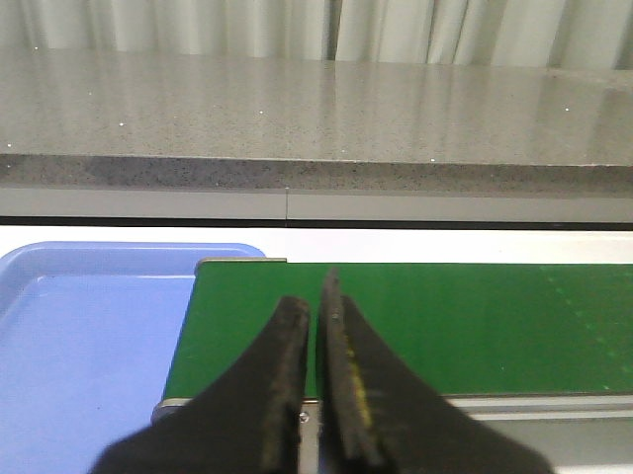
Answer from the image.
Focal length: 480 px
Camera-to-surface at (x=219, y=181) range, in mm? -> Estimated at 583 mm.
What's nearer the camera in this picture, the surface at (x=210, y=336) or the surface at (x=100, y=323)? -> The surface at (x=210, y=336), it seems.
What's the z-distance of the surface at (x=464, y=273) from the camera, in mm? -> 423 mm or so.
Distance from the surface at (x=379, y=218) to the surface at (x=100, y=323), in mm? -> About 342 mm, straight-line.
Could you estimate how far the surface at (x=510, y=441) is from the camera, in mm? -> Maybe 62 mm.
